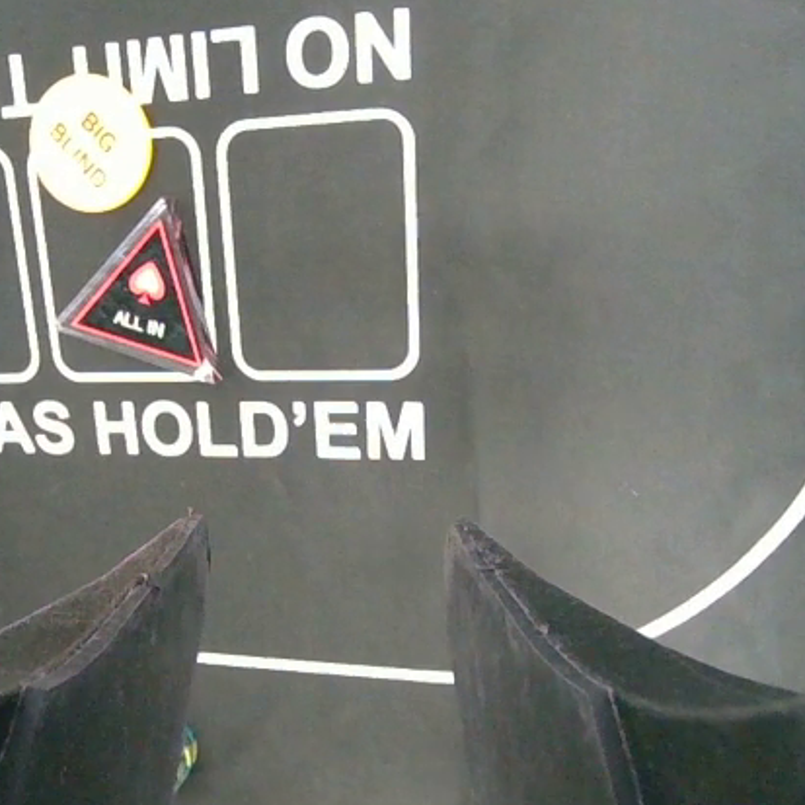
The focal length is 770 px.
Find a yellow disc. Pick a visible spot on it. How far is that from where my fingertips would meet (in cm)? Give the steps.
Where the fingertips would meet: at (322, 538), depth ≈ 14.9 cm
Yellow disc: at (88, 125), depth ≈ 28.4 cm
Ahead = object depth - fingertip depth = 28.4 - 14.9 = 13.5 cm
Right of the fingertips ≈ -8.9 cm
Down from the fingertips ≈ -13.6 cm
Distance = √(ahead² + right² + down²) = √(13.5² + (-8.9)² + (-13.6)²) = 21.1 cm
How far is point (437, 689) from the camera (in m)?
0.317
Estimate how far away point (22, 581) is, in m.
0.350
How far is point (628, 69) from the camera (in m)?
0.244
